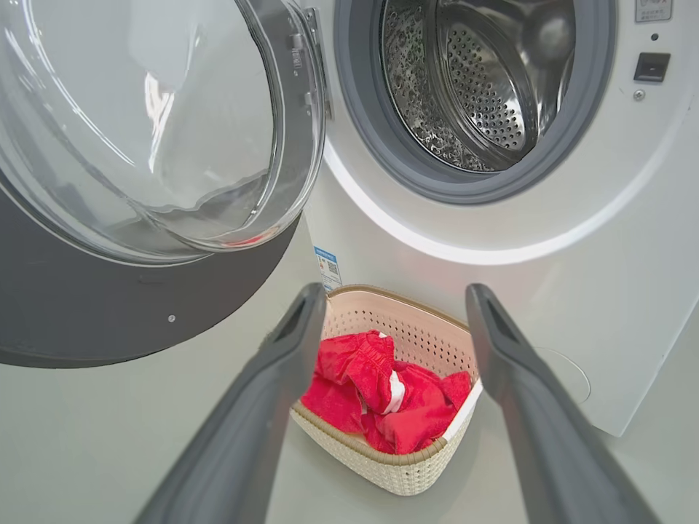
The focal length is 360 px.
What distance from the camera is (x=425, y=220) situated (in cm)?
49.5

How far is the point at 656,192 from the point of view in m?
0.280

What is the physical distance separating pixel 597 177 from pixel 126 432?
0.742 metres

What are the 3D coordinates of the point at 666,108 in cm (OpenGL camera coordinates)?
(25.4, 12.5, -26.6)

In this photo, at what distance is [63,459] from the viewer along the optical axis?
1.796 ft

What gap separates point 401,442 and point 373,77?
18.75 inches

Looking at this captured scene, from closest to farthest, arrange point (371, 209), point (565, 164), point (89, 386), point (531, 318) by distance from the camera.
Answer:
point (565, 164), point (531, 318), point (371, 209), point (89, 386)

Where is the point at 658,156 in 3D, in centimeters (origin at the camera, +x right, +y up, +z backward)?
(25.6, 8.9, -27.5)

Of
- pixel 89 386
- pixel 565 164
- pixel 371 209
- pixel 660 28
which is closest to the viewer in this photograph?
pixel 660 28

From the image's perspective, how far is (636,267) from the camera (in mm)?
316

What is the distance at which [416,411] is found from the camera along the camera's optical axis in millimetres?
417

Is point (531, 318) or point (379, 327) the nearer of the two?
point (531, 318)

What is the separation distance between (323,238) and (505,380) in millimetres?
597

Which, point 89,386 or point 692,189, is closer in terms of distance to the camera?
point 692,189

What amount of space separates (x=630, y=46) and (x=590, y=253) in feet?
0.588

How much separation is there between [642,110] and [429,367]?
0.421m

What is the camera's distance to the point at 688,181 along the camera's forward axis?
0.262 m

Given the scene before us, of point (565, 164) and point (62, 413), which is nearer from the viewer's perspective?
point (565, 164)

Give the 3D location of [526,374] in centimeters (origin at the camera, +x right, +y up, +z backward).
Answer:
(3.8, -2.4, -7.2)

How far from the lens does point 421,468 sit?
1.193ft

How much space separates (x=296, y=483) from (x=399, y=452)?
0.196m

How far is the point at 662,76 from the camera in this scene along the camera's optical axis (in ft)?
0.853

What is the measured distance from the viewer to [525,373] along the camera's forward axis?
72 millimetres
